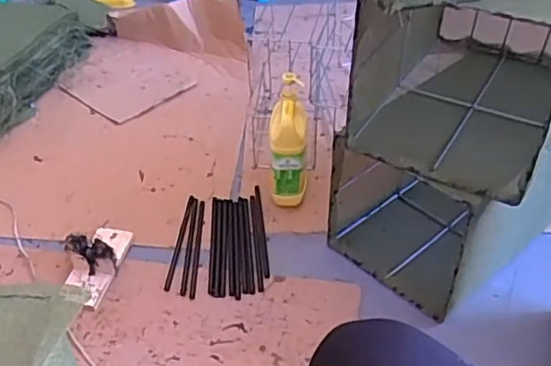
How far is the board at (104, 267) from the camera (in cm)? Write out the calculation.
Edge pixels: (124, 230), (85, 306)
Real size ≈ 16.5 cm
Apparent size = √((124 - 85)² + (306 - 230)²) = 85 px
Focal length ≈ 610 px
Distance = focal length · real size / apparent size = 610 · 16.5 / 85 = 118.4 cm
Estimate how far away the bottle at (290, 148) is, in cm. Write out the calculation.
Edge pixels: (288, 72), (288, 207)
Real size ≈ 27.6 cm
Apparent size = 207 - 72 = 135 px
Distance = focal length · real size / apparent size = 610 · 27.6 / 135 = 124.7 cm
